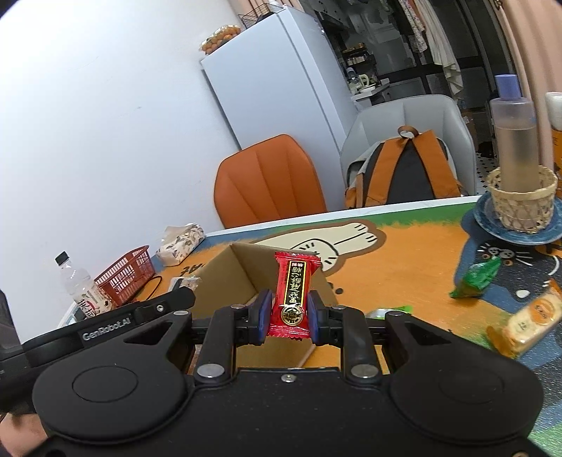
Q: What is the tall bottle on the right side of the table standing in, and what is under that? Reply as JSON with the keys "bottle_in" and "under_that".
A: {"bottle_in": "woven basket", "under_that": "blue plate"}
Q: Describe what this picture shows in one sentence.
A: A black gripper holds a red packet upright in front of an open cardboard box on a table with a colourful patterned cover, with chairs and a backpack behind it.
Q: How far from the upright red foil-wrapped snack at 293,298 is the cardboard box at 246,270? Use mm. Number only.
A: 274
Q: The cardboard box at 246,270 closer than 220 mm to the lens? Answer yes or no.
A: no
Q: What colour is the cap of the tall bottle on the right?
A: The bottle's cap is blue.
Q: closer to camera: the upright red foil-wrapped snack at 293,298 or the spot at 326,103?
A: upright red foil-wrapped snack at 293,298
